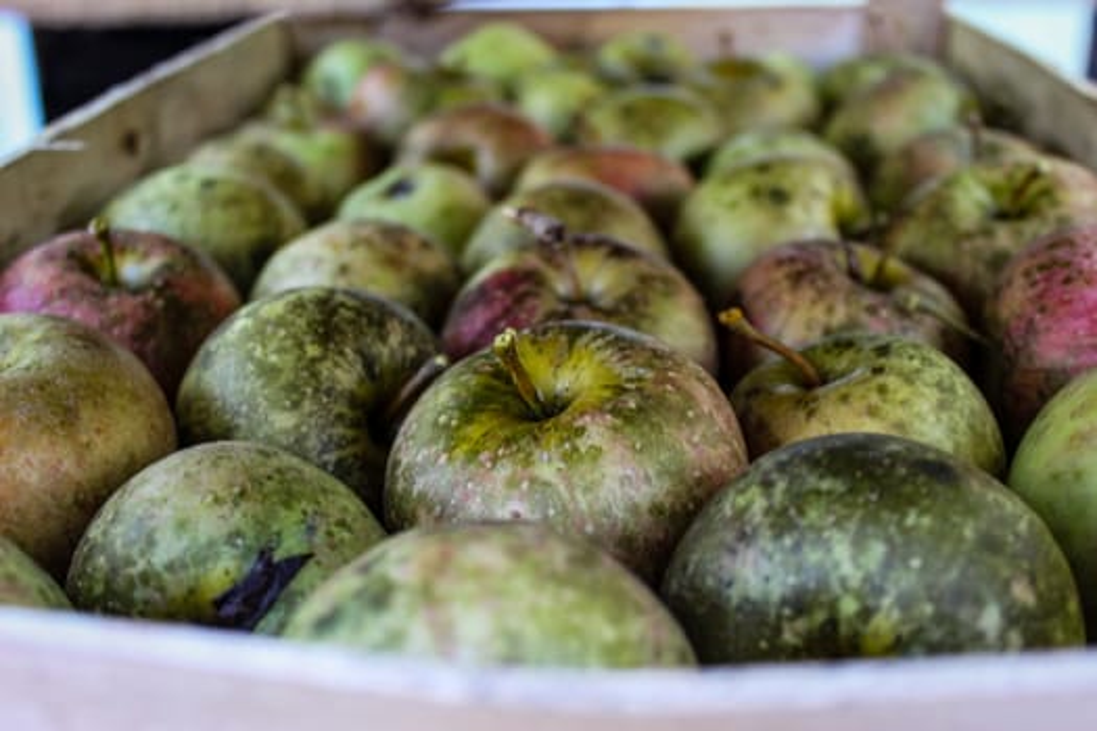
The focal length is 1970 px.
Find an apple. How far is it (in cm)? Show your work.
Pixel: (868, 560)
Opposite edges: (675, 556), (1068, 569)
Size in the image = sqrt((1068 - 675)^2 + (569 - 556)^2) = 393 px
Actual size ≈ 7.5 cm
Depth = focal length * actual size / size in the image = 1970 * 7.5 / 393 = 37.6 cm
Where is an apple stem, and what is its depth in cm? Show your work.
Pixel: (769, 343)
Opposite edges: (721, 312), (822, 381)
Size in the image = sqrt((822 - 721)^2 + (381 - 312)^2) = 122 px
Actual size ≈ 2.8 cm
Depth = focal length * actual size / size in the image = 1970 * 2.8 / 122 = 45.2 cm
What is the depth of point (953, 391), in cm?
46.2
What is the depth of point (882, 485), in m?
0.380
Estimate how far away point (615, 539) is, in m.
0.409
